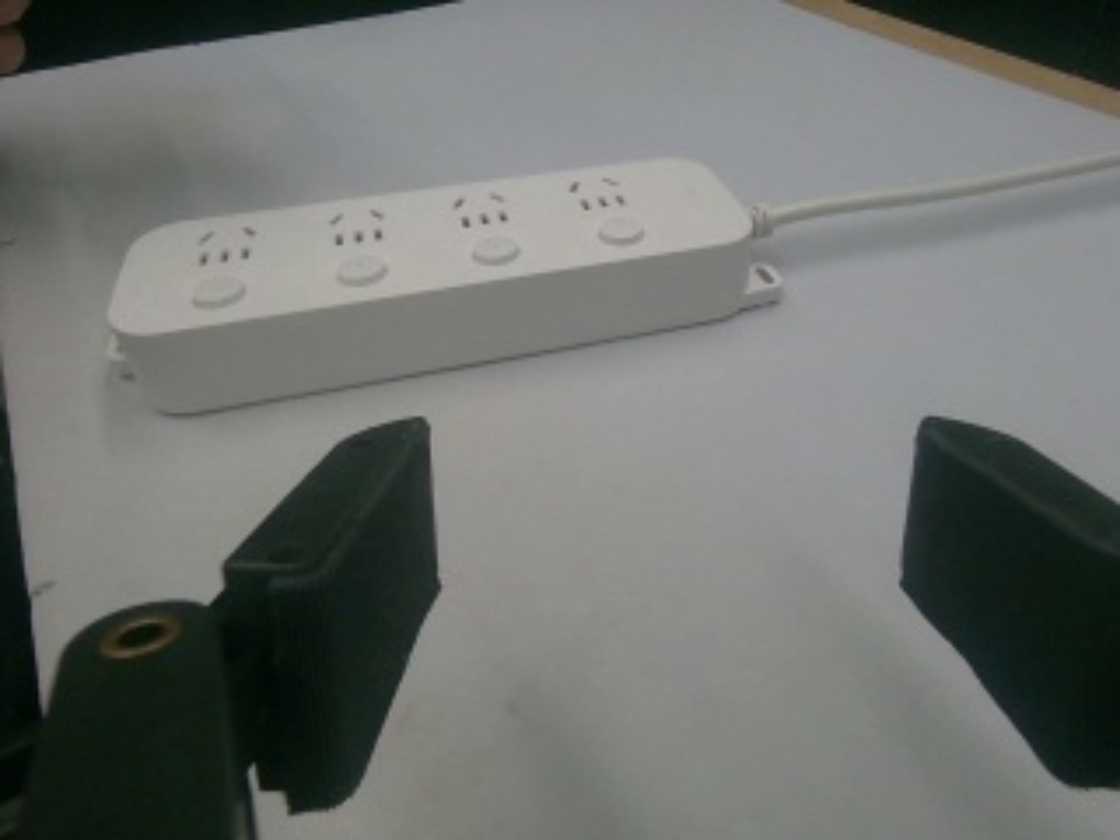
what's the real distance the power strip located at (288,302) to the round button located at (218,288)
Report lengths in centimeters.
2.3
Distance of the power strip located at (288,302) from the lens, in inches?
8.9
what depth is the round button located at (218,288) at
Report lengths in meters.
0.228
